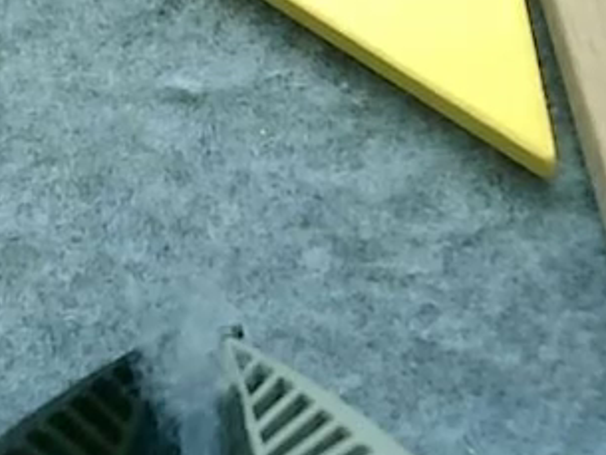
1. Could you estimate how far the spot at column 86, row 253 is from the camera?
15.4 centimeters
2. Between the spot at column 42, row 64 and the spot at column 571, row 66, how far is it?
9.2 centimeters
3. How far off is the spot at column 430, row 173 from whoever took this picture?
14.9 centimeters
